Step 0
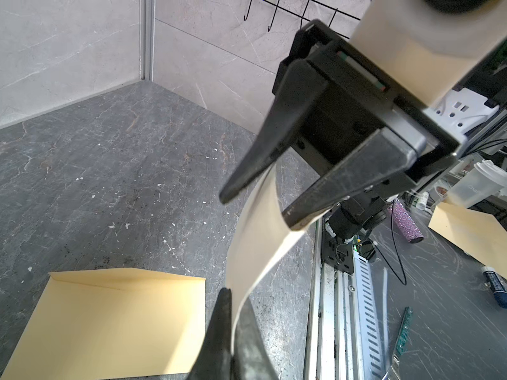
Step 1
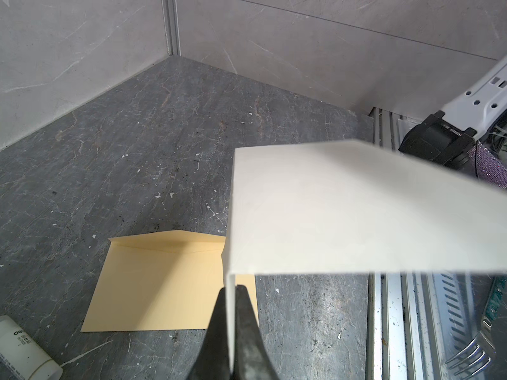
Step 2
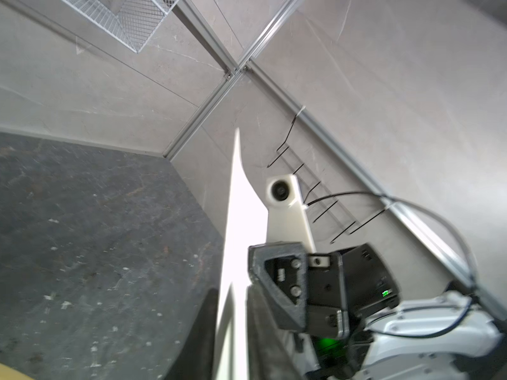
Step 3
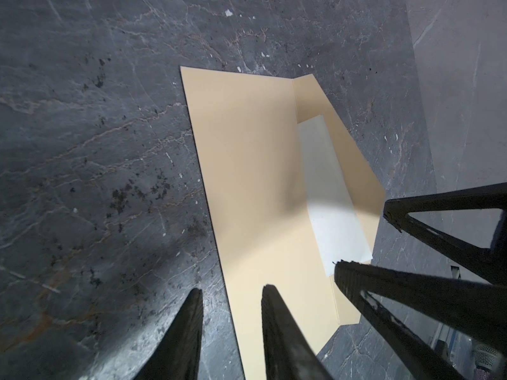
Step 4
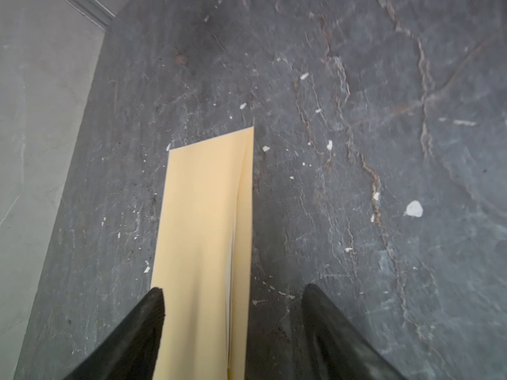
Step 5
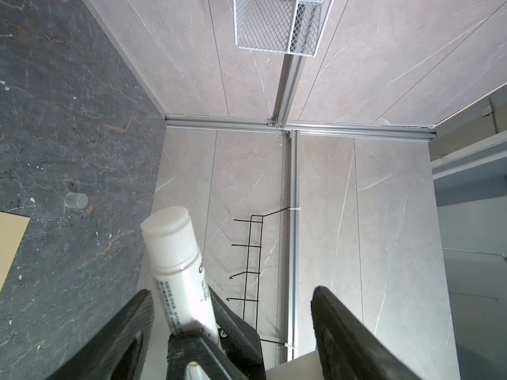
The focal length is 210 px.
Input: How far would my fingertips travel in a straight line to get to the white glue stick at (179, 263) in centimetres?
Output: 2.9cm
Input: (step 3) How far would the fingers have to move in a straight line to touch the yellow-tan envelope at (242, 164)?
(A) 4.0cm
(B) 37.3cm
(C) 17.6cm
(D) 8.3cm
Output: D
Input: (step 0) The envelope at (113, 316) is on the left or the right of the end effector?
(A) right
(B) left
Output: B
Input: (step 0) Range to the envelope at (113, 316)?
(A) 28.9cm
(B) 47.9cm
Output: A
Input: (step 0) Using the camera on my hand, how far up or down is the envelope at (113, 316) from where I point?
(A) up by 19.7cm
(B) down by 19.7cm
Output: B
